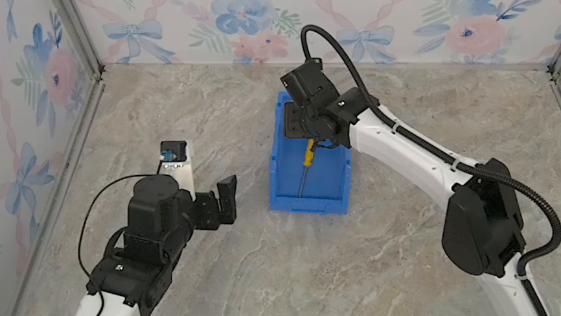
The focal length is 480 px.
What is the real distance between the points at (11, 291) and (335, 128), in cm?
71.6
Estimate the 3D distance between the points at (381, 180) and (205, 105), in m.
0.450
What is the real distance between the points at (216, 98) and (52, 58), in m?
0.371
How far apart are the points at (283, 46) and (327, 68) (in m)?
0.124
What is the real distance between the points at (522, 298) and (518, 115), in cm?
60.8
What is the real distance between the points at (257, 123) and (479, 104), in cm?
52.9
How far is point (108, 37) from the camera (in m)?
1.190
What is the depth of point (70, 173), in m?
1.054
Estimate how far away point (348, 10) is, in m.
1.126
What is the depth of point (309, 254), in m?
0.921
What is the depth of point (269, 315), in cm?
85.2
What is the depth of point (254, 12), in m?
1.134
